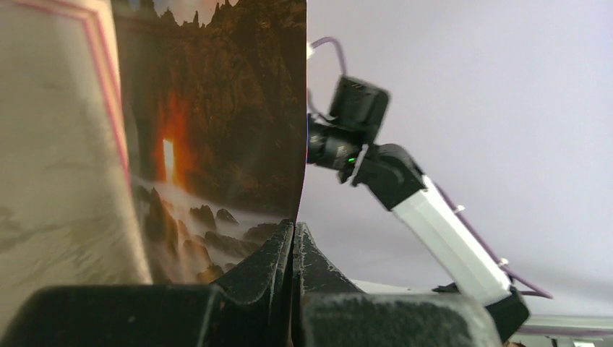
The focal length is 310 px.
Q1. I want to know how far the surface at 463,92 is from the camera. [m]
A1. 0.624 m.

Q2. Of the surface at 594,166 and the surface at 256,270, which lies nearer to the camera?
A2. The surface at 256,270.

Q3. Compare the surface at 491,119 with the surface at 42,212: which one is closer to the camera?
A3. The surface at 42,212.

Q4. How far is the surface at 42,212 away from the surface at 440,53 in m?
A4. 0.670 m.

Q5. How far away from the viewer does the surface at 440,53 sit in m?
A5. 0.618 m.

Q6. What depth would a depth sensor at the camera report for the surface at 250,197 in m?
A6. 0.186 m.

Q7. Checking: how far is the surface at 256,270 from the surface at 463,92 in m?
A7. 0.657 m.

